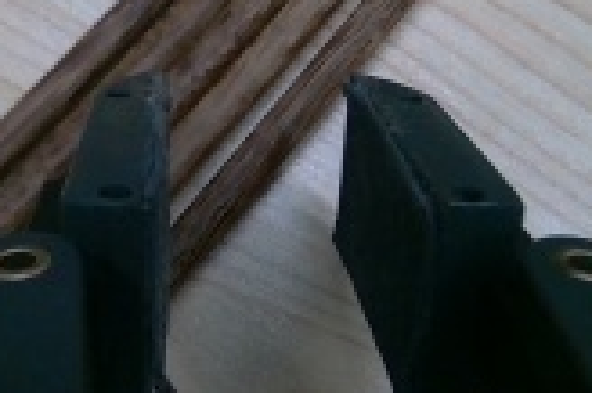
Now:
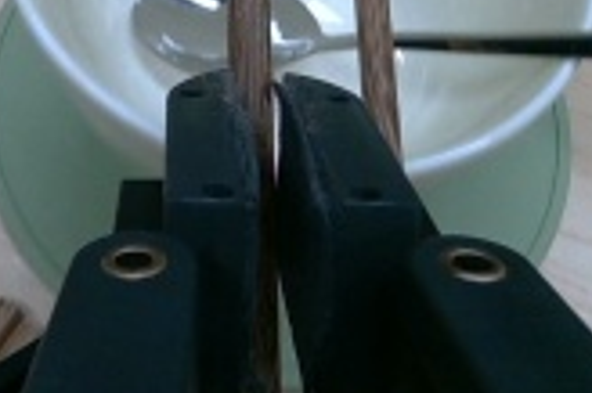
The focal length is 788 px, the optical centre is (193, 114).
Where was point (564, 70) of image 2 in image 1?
out of view
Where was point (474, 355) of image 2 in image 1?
on the gripper
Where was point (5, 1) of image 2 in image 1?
out of view
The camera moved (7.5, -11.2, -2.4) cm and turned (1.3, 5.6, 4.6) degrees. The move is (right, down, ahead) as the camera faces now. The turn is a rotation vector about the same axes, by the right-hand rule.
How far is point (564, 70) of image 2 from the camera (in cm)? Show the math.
In image 1: out of view, so can't triangulate
Estimated depth ≈ 14.2 cm
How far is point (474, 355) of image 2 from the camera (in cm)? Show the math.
In image 1: it moves with the camera, so can't triangulate
Estimated depth ≈ 5.8 cm
